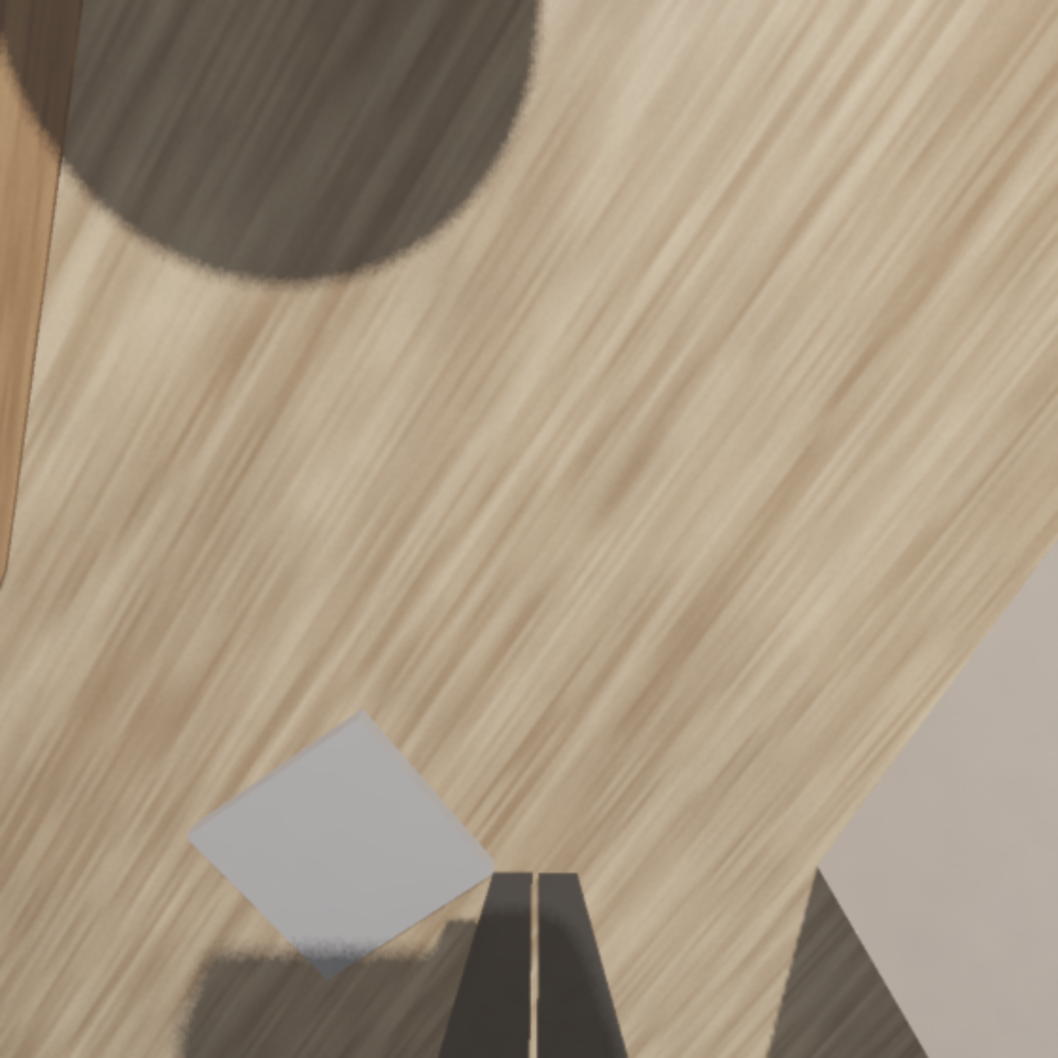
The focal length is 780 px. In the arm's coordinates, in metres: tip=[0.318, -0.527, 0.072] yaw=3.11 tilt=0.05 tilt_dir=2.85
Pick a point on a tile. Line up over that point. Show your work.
Tile: at (342, 845)
Where the gripper would land: (525, 733)
Error right in the image ≈ -0.039 m
Error up in the image ≈ -0.024 m
Image right, in the arm's axes = (cos(yaw), sin(yaw)) = (cos(3.11), sin(3.11)) = (-1.000, 0.032)
Image up, in the arm's axes = (-sin(yaw), cos(yaw)) = (-0.032, -1.000)
Move = error right × image right + error up × image up = -0.039 × (-1.000, 0.032) + (-0.024) × (-0.032, -1.000) = (0.040, 0.023) m
Goal = tip + move = (0.318, -0.527) + (0.040, 0.023) = (0.358, -0.504) m
Distance to move = √(0.040² + 0.023²) = 0.046 m
Lined up before the move (within 0.02 m)? 0.046 ≥ 0.02, so no
